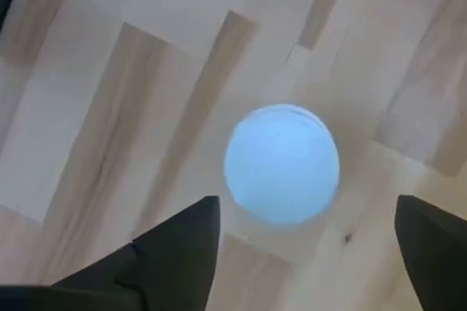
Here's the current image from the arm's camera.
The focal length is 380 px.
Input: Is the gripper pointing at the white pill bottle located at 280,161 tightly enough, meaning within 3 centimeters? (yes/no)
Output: Yes
